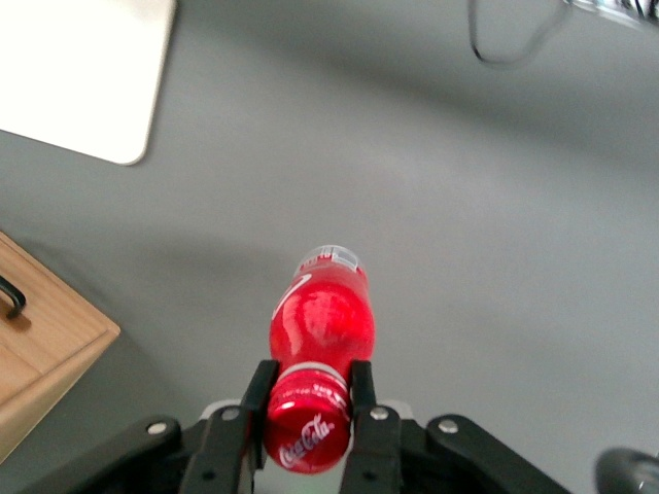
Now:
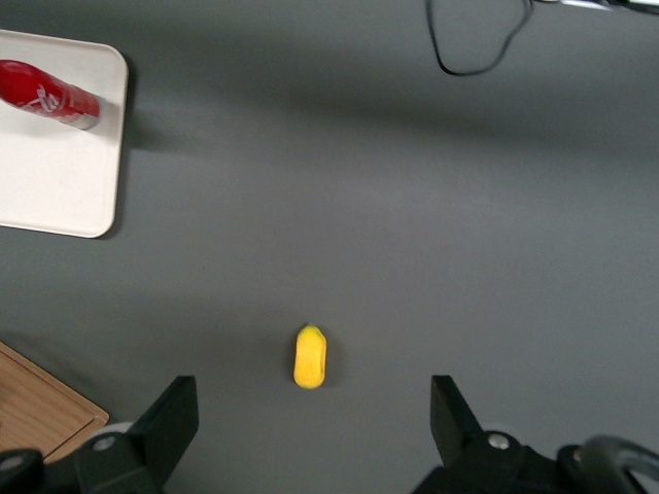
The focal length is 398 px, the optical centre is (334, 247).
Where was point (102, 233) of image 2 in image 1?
[134, 162]
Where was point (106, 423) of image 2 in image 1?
[118, 335]
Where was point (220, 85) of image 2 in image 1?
[263, 33]
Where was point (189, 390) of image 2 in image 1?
on the gripper
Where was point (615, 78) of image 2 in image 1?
[626, 89]
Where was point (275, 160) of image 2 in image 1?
[305, 115]
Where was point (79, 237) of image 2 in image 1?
[108, 160]
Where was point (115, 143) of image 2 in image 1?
[155, 73]
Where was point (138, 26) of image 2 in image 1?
out of view
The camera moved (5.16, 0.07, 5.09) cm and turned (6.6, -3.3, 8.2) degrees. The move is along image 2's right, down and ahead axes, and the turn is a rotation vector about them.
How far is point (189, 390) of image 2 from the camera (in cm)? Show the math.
Match in image 1: it moves with the camera, so can't triangulate
Depth: about 13.5 cm
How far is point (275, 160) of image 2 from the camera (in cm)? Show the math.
Match in image 1: (305, 115)
Lens distortion: small
With the camera's turn undone = (305, 115) rotated by (-6.6, 3.3, -8.2) degrees = (314, 168)
Disparity in x = 314 - 275 = 39 px
Pixels from centre = 314 - 334 = -20 px
Depth = (focal length * move right - pixels from centre * move ahead) / disparity = (398 * 5.16 - (-20) * 5.09) / 39 = (2053.68 - (-101.8)) / 39 = 2155.48 / 39 = 55.3 cm
